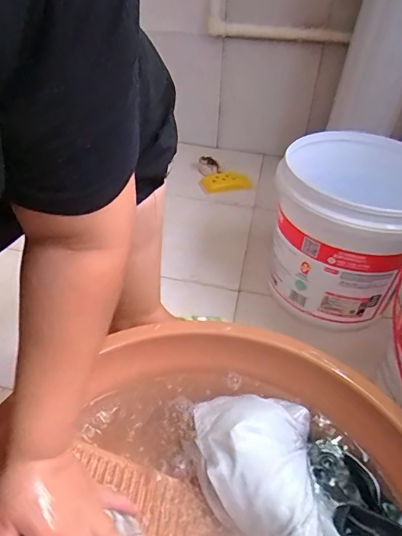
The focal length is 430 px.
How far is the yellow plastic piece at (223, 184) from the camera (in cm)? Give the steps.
Edges: (199, 185), (250, 179)
Real size ≈ 13.2 cm
Size in the image = √((250 - 199)² + (185 - 179)²) = 51 px
Depth = focal length · real size / size in the image = 430 · 13.2 / 51 = 111.3 cm
